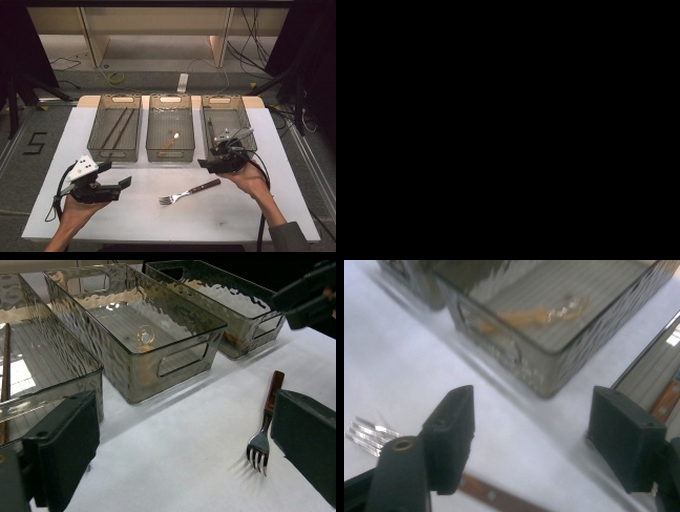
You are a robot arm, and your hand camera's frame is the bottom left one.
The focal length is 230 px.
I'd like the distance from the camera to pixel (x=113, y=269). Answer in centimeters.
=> approx. 42.7 centimetres
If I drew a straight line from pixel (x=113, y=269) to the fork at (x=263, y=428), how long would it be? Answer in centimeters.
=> approx. 37.8 centimetres
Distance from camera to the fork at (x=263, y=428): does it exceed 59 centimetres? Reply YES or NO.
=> NO
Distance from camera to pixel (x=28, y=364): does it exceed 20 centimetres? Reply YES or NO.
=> YES
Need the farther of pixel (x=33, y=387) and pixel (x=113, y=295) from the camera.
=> pixel (x=113, y=295)
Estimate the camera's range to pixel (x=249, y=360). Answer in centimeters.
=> approx. 38.8 centimetres
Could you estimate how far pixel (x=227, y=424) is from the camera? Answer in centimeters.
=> approx. 27.8 centimetres
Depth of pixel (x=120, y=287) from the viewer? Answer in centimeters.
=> approx. 45.7 centimetres
